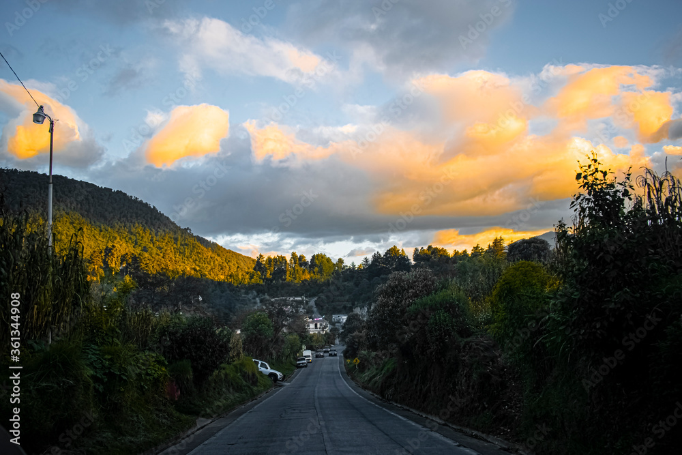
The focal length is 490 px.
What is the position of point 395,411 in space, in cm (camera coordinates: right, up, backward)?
(241, -820, -2172)

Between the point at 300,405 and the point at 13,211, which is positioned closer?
the point at 13,211

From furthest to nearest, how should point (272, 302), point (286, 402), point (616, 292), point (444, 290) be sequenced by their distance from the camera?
1. point (272, 302)
2. point (286, 402)
3. point (444, 290)
4. point (616, 292)

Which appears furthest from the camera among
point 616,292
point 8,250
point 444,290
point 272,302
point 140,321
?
point 272,302

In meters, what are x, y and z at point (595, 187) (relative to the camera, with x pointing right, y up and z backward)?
(4.99, 0.77, -9.55)

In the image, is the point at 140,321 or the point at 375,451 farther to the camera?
the point at 140,321

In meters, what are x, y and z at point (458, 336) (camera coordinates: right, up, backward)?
(4.58, -4.25, -18.98)

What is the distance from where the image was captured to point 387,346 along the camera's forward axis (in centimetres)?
2723

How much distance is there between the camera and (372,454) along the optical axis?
432 inches

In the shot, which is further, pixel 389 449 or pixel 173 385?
pixel 173 385

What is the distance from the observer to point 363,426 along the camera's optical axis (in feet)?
53.0

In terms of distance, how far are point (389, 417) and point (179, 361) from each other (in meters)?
8.55

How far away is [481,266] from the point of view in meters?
37.8

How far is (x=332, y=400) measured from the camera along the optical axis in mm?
27109

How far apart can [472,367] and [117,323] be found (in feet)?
38.1

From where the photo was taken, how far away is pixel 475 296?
26.1 metres

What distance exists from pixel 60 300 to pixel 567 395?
37.3ft

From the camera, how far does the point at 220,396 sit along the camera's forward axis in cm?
2392

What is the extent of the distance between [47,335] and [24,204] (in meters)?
2.96

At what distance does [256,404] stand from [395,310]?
31.4ft

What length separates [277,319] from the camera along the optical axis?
61.3 m

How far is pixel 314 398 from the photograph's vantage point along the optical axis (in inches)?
1121

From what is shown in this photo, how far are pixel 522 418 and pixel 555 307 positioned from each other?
3.68 meters
